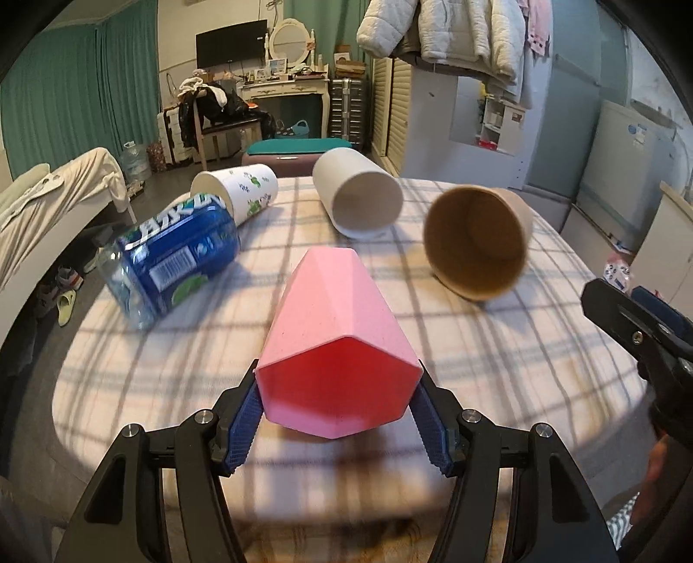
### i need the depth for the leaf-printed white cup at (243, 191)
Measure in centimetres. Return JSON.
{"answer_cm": 23.1}

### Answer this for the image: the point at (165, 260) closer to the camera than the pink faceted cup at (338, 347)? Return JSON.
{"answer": false}

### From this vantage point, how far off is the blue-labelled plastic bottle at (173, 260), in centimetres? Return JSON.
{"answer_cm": 15.8}

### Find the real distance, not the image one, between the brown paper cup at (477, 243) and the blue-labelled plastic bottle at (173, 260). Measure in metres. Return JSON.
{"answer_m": 0.266}

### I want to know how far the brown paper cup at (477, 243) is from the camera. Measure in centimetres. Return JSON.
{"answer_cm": 23.6}

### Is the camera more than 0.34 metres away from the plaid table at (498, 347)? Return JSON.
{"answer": false}

